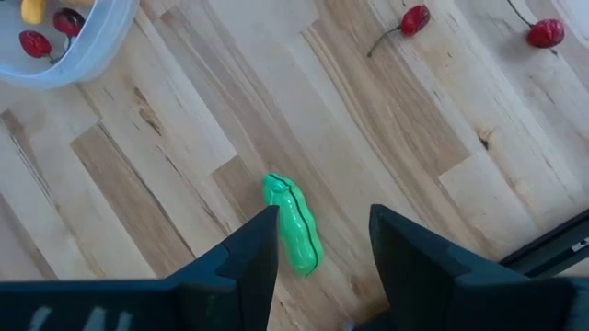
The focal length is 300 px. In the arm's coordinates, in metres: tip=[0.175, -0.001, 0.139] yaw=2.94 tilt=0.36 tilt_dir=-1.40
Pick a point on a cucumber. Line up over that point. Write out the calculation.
Cucumber: at (281, 191)
Where the gripper would land: (336, 183)
Offset right in the picture: about -0.044 m
Offset up in the picture: about -0.005 m
Picture right, in the arm's axes = (cos(yaw), sin(yaw)) = (cos(2.94), sin(2.94)) = (-0.980, 0.200)
Picture up, in the arm's axes = (-sin(yaw), cos(yaw)) = (-0.200, -0.980)
Move = offset right * picture right + offset up * picture up = -0.044 * (-0.980, 0.200) + (-0.005) * (-0.200, -0.980) = (0.044, -0.004) m
Goal = tip + move = (0.175, -0.001) + (0.044, -0.004) = (0.219, -0.005) m
Distance to move = sqrt(0.044^2 + (-0.004)^2) = 0.044 m
Lined up to begin with (within 0.02 m)? 0.044 >= 0.02, so no
